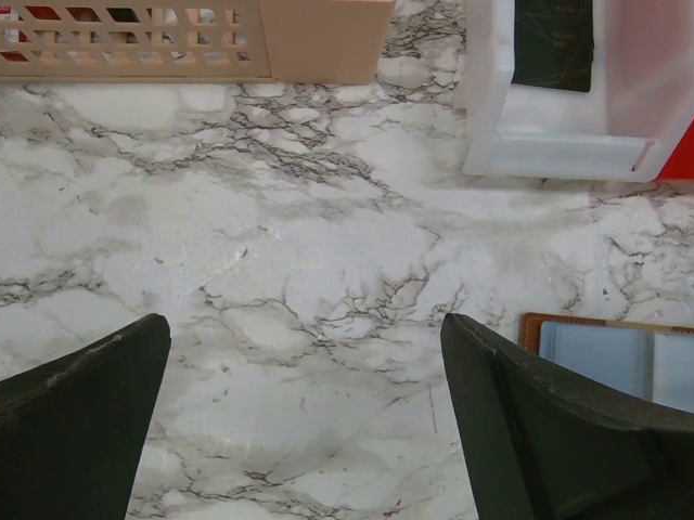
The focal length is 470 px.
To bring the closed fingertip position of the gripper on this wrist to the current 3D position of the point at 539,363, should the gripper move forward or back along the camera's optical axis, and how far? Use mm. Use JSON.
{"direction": "back", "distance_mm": 46}

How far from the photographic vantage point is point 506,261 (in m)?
0.316

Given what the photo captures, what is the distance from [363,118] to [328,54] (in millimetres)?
51

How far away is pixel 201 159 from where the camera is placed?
307 mm

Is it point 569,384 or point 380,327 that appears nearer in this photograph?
point 569,384

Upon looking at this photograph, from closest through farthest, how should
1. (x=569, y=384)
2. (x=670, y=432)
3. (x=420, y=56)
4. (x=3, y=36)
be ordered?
(x=670, y=432)
(x=569, y=384)
(x=3, y=36)
(x=420, y=56)

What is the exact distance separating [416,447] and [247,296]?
145 millimetres

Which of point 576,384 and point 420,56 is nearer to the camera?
point 576,384

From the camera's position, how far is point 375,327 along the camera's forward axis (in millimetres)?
304

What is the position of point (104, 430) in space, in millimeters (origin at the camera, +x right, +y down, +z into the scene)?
(-54, 38, 102)

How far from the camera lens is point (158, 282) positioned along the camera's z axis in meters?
0.297

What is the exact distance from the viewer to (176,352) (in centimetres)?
29.3

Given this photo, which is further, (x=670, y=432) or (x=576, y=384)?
(x=576, y=384)

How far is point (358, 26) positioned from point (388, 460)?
25.8 centimetres

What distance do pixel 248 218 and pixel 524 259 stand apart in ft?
0.605

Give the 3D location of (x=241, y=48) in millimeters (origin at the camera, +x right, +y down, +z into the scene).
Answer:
(-63, -125, 275)

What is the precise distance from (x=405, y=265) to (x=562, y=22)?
204 millimetres

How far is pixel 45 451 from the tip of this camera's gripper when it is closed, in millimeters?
81

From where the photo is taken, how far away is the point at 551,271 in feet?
1.041

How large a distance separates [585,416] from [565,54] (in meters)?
0.327

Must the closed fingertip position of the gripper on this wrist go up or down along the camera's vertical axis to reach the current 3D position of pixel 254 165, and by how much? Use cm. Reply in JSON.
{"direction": "up", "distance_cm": 8.3}

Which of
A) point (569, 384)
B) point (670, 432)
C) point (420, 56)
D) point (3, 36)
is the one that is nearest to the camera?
point (670, 432)

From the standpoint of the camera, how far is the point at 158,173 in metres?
0.304

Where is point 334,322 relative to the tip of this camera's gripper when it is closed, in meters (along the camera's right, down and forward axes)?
(0.004, 0.020, 0.154)

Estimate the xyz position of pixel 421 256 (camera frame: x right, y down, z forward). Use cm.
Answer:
(4.8, -0.2, 31.2)

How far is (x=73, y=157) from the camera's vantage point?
0.301 m

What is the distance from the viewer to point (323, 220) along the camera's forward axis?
12.17 inches
